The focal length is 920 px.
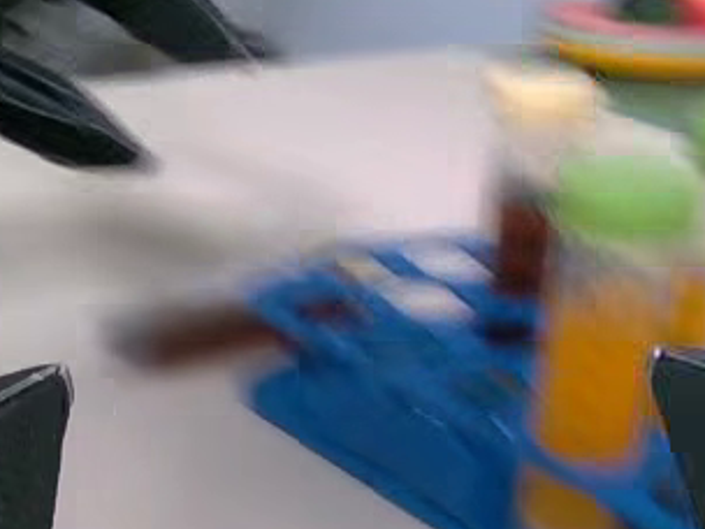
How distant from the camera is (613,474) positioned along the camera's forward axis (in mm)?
237

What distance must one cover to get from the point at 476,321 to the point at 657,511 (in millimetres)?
107

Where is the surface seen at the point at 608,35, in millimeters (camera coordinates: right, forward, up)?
(211, 800, 186)

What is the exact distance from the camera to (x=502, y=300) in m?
0.32

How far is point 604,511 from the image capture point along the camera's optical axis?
0.776 ft

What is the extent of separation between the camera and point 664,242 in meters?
0.21

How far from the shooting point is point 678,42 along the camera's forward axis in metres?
0.79

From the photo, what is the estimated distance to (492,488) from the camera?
257mm

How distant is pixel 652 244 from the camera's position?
214 millimetres

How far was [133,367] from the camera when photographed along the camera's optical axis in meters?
0.35

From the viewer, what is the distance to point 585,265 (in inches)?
8.74

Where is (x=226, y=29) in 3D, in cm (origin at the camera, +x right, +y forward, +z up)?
(-4.2, 31.4, 7.8)

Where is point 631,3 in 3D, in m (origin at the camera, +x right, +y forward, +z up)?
(0.237, 0.829, 0.220)
